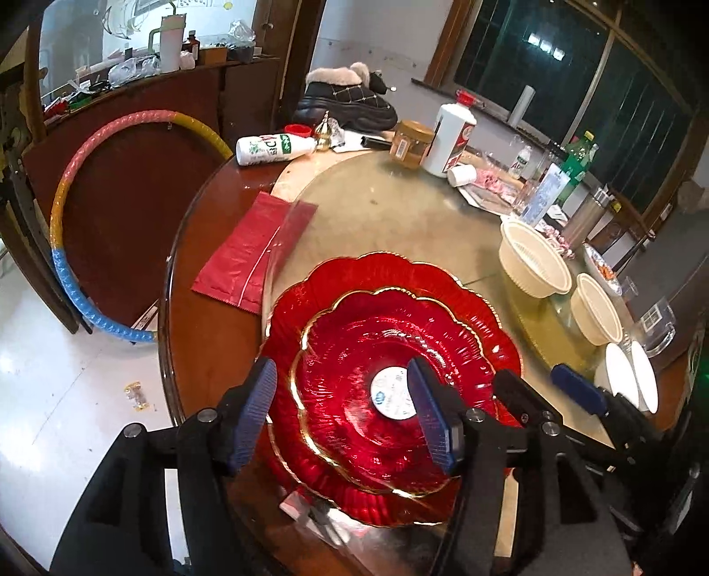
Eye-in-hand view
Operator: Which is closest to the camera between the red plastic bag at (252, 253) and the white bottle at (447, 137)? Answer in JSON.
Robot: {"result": "red plastic bag"}
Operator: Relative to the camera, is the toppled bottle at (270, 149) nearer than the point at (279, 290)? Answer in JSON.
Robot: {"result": false}
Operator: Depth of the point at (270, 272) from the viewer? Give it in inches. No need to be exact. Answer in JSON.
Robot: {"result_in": 11}
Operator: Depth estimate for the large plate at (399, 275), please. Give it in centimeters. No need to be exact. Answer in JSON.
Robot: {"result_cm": 23}
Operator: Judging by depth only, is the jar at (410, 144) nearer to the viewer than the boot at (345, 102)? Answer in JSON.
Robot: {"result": true}
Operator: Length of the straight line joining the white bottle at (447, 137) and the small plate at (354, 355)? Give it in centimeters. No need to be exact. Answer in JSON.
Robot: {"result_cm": 45}
